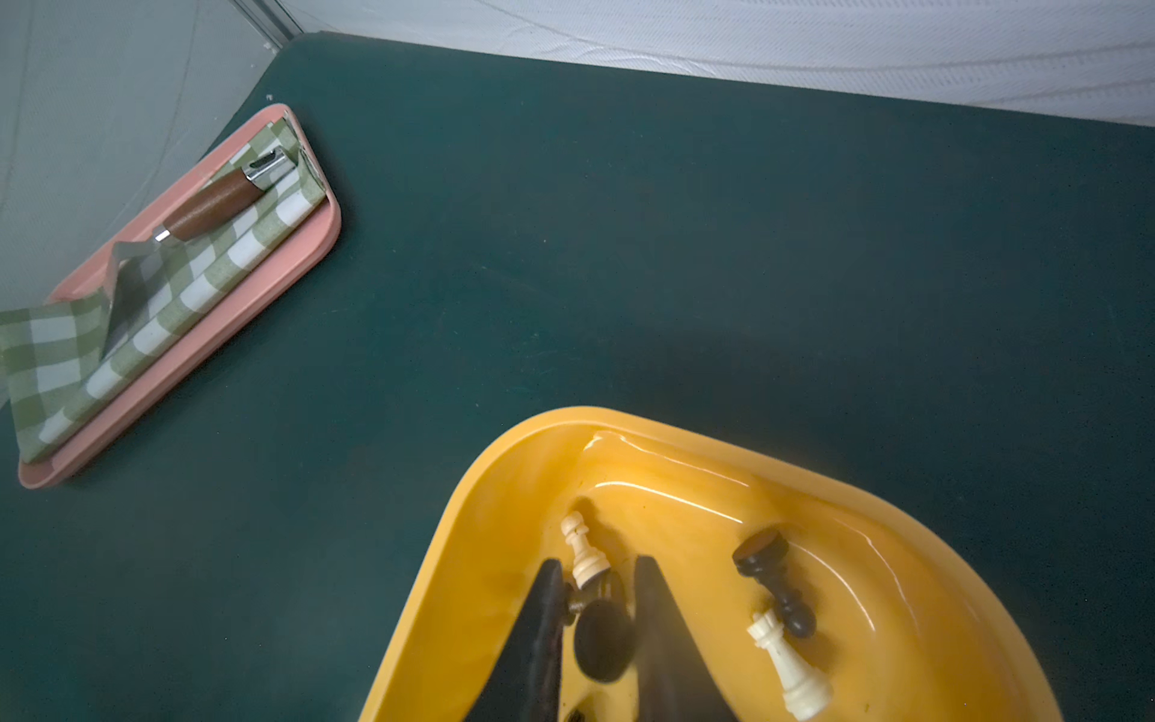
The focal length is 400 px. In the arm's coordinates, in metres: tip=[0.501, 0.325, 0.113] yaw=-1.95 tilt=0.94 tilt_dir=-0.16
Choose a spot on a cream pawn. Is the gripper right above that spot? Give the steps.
Cream pawn: at (585, 550)
Spot straight below the gripper: (585, 586)
Gap right in the picture ≈ -0.022 m
Gap up in the picture ≈ 0.009 m
Picture right, in the arm's axes = (cos(yaw), sin(yaw)) = (cos(-1.95), sin(-1.95)) = (-0.370, -0.929)
Picture up, in the arm's axes = (-sin(yaw), cos(yaw)) = (0.929, -0.370)
Move = gap right · picture right + gap up · picture up = -0.022 · (-0.370, -0.929) + 0.009 · (0.929, -0.370) = (0.017, 0.017) m
New position = tip + move = (0.501, 0.325) + (0.017, 0.017) = (0.518, 0.342) m
Length of the move = √(0.017² + 0.017²) = 0.024 m
Lined up (within 0.02 m)? 0.024 ≥ 0.02, so no
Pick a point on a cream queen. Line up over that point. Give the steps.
Cream queen: at (791, 669)
Spot straight below the gripper: (585, 586)
Gap right in the picture ≈ 0.051 m
Gap up in the picture ≈ -0.026 m
Picture right, in the arm's axes = (cos(yaw), sin(yaw)) = (cos(-1.95), sin(-1.95)) = (-0.370, -0.929)
Picture up, in the arm's axes = (-sin(yaw), cos(yaw)) = (0.929, -0.370)
Move = gap right · picture right + gap up · picture up = 0.051 · (-0.370, -0.929) + (-0.026) · (0.929, -0.370) = (-0.043, -0.038) m
New position = tip + move = (0.501, 0.325) + (-0.043, -0.038) = (0.458, 0.287) m
Length of the move = √((-0.043)² + (-0.038)²) = 0.057 m
Already lined up (within 0.02 m)? 0.057 ≥ 0.02, so no
